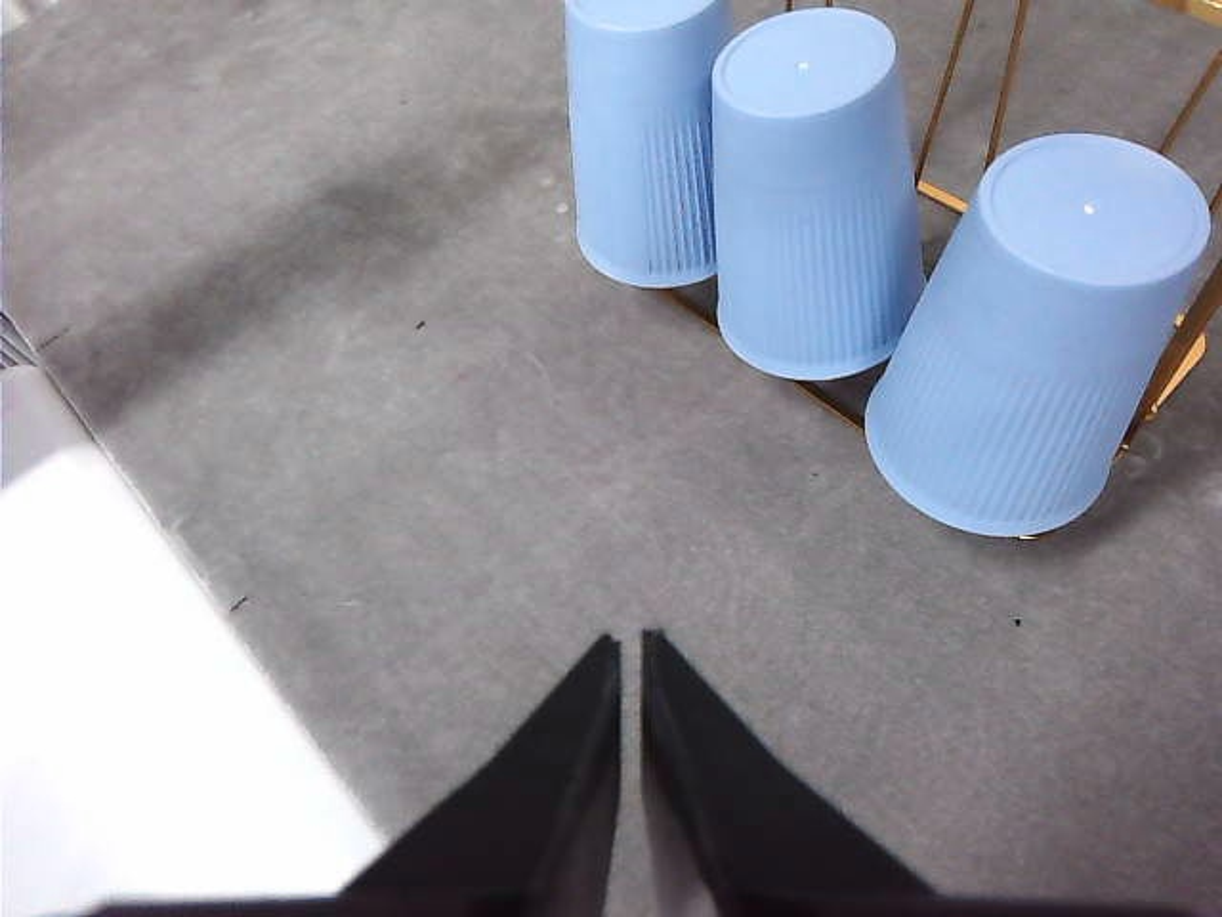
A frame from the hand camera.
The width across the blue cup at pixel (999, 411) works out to 6 cm.
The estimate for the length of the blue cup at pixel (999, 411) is 12 cm.
